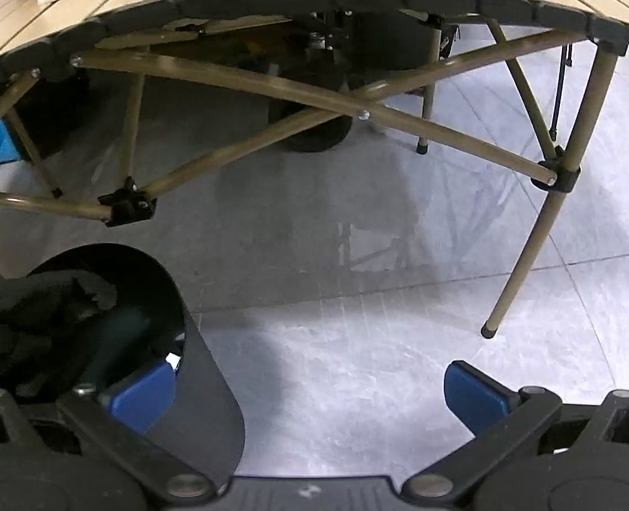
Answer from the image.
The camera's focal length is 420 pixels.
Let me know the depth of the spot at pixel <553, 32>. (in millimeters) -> It's about 236 millimeters away.
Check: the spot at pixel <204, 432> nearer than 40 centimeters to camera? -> Yep
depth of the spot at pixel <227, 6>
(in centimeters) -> Around 13.9 centimeters.
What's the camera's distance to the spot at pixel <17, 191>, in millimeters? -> I'd say 858 millimeters.
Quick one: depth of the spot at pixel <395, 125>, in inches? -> 11.0 inches or so.
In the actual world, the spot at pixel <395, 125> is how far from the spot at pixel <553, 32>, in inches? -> Close to 5.8 inches.
